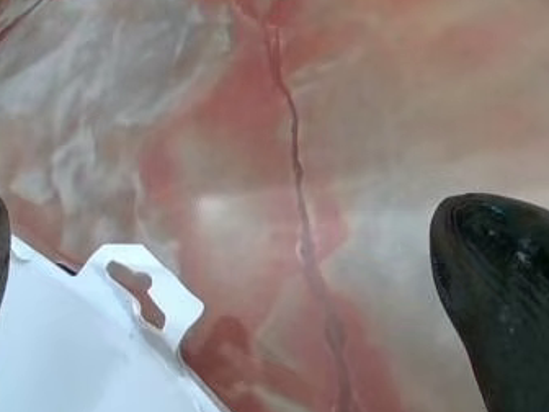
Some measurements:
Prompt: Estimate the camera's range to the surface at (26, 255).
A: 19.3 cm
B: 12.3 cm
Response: A

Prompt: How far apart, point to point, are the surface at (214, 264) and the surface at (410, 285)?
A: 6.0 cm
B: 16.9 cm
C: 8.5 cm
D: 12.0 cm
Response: A

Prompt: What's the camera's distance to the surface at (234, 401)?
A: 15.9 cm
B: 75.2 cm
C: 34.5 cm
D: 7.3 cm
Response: A

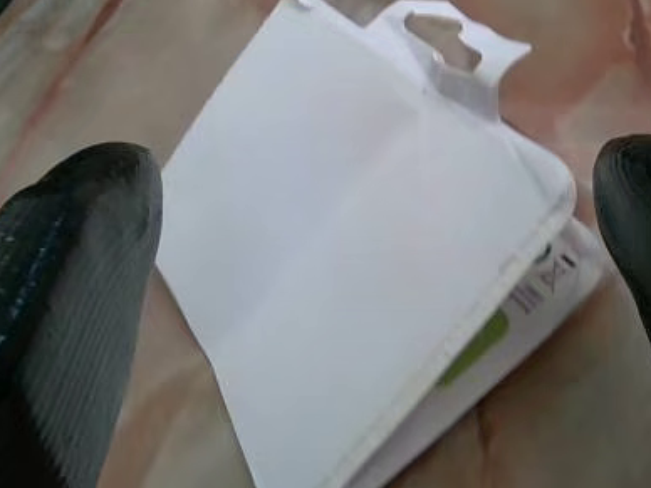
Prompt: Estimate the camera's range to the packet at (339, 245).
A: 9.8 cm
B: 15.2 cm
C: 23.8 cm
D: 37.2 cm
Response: B

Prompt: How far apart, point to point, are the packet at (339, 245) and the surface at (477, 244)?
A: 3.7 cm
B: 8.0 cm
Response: A

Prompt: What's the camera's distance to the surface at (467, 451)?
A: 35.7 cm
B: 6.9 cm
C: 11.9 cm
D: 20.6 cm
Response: C

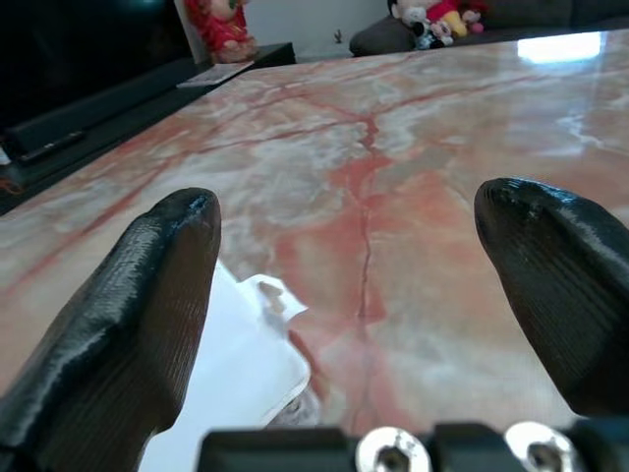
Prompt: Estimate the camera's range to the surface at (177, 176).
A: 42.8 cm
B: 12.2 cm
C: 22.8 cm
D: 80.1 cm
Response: A

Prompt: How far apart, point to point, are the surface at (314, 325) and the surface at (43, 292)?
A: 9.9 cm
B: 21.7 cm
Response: B

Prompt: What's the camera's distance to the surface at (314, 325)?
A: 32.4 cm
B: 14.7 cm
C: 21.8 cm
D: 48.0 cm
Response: C

